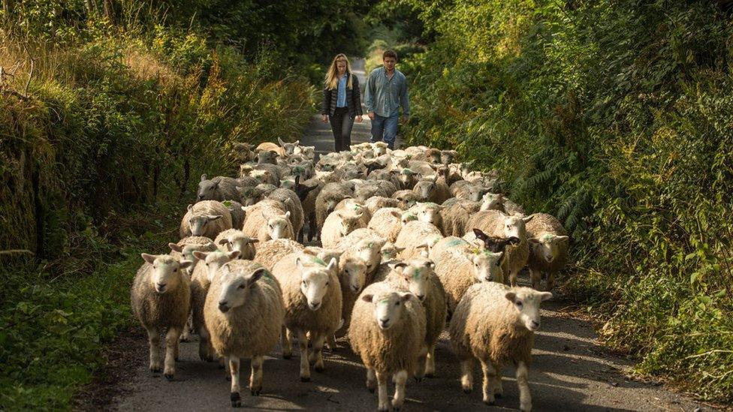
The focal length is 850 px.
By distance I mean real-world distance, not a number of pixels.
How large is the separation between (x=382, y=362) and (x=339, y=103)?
1232 cm

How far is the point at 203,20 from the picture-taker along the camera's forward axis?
23.1 m

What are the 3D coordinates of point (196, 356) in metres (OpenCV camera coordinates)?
(-1.67, 1.48, 8.36)

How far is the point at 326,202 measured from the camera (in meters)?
13.3

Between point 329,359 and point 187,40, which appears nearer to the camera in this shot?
point 329,359

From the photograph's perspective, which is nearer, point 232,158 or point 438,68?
point 232,158

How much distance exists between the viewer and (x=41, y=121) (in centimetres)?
988

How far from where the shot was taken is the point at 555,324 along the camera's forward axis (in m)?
9.87

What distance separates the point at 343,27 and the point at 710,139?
30.8 metres

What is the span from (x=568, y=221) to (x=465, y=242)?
7.30ft

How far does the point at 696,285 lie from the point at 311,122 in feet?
84.3

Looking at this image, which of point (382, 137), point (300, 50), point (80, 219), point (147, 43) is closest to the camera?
point (80, 219)

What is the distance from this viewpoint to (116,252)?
1103 centimetres

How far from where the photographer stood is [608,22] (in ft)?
40.6

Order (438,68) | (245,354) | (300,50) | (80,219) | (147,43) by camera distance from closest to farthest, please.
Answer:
1. (245,354)
2. (80,219)
3. (147,43)
4. (438,68)
5. (300,50)

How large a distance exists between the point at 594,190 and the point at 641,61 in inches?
72.0

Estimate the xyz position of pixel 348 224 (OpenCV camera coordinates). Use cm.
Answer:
(-24, 24, 1102)

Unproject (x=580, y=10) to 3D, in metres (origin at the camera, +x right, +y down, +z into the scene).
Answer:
(3.51, -3.20, 13.89)

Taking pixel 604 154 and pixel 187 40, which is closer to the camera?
pixel 604 154

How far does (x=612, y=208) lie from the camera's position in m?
10.2

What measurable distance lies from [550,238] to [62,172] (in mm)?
6126

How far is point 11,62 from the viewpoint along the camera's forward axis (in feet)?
35.7

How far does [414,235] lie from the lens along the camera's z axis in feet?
34.4
